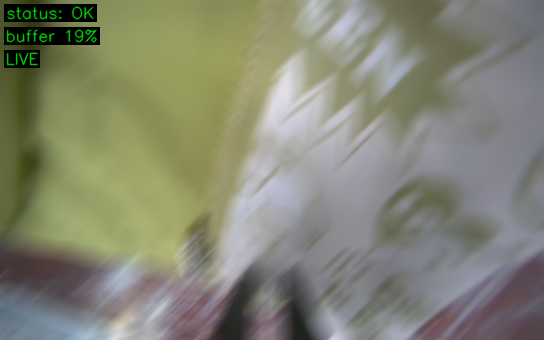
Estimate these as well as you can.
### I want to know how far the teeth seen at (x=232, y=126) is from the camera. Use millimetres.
68 mm.

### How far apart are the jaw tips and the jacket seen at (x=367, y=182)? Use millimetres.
65 mm.

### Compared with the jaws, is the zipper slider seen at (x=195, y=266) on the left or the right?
Left.

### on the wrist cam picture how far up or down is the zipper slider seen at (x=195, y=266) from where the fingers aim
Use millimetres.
Up 7 mm.

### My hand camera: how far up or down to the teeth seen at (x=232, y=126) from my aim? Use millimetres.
Up 70 mm.

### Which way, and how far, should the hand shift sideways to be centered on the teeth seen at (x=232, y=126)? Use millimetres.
Left 10 mm.

